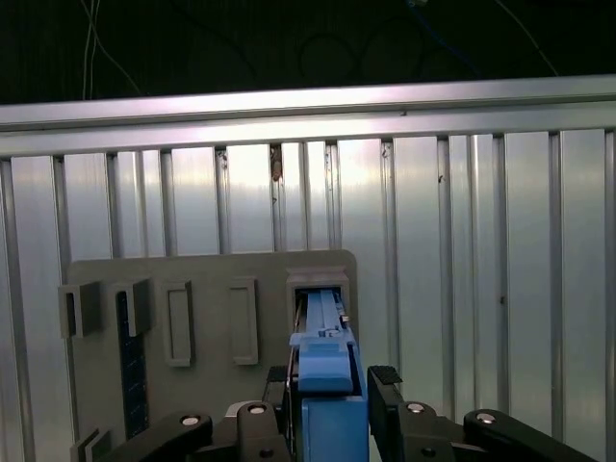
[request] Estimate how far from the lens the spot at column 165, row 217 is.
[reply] about 28.1cm
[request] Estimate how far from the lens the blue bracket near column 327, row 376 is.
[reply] about 12.2cm
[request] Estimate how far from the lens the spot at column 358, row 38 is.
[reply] about 94.4cm
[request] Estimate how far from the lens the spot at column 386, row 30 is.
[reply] about 94.5cm
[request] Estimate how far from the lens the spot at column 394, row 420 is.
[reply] about 11.4cm
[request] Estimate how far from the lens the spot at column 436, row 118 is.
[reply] about 27.2cm
